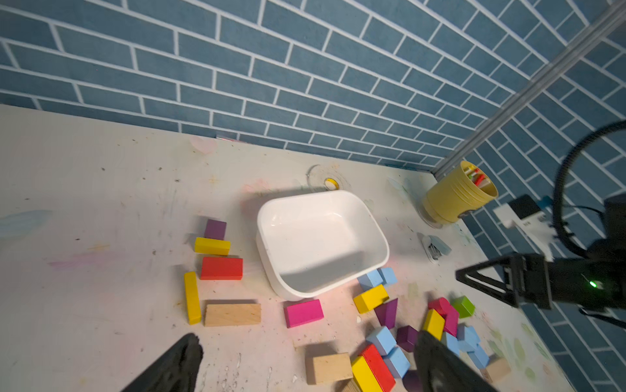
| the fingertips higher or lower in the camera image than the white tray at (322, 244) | lower |
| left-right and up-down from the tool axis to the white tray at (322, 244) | right: 0.034 m, down: 0.170 m |
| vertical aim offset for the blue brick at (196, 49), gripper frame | up: 0.147 m |
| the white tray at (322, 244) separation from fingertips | 0.350 m |
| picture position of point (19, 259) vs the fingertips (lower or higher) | higher |
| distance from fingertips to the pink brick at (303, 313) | 0.267 m |
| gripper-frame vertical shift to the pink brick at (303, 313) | down: 0.202 m |
